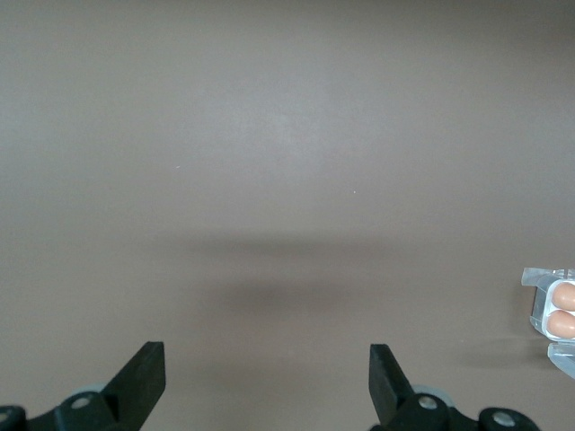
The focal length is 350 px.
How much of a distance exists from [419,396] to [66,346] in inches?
24.95

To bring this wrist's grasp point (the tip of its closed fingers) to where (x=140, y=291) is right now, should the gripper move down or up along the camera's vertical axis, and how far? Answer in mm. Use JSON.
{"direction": "down", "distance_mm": 54}

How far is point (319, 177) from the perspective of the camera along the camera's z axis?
537 mm

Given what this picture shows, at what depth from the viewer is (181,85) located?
1.697 ft

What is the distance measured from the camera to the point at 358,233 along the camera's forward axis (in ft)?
1.801

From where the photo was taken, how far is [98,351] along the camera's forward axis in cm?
57.0

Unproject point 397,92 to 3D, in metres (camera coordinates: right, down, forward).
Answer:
(0.161, -0.191, 0.522)

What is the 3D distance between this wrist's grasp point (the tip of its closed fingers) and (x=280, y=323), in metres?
0.416

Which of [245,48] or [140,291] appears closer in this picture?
[245,48]

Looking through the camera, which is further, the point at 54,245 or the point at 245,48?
the point at 54,245

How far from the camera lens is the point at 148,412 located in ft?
0.433

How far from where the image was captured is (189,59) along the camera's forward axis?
1.682ft

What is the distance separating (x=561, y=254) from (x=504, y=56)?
326 millimetres

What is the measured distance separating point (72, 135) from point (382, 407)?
574 millimetres

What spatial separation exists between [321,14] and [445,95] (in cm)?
22.1

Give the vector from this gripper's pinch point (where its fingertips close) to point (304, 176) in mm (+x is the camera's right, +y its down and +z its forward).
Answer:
(32, -128, 372)

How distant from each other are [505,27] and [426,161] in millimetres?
224

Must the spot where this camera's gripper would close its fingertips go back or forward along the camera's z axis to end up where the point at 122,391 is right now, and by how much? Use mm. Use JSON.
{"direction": "back", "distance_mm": 50}

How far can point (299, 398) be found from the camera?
1.915 feet

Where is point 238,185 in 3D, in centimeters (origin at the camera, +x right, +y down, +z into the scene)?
(-8.0, -5.2, 53.7)

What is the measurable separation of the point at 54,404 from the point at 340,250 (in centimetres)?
54.4

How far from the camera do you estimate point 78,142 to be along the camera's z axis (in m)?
0.526

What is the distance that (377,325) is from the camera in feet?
1.865

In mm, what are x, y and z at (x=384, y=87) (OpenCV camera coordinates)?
(142, -198, 521)

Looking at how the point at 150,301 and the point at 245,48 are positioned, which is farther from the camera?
the point at 150,301
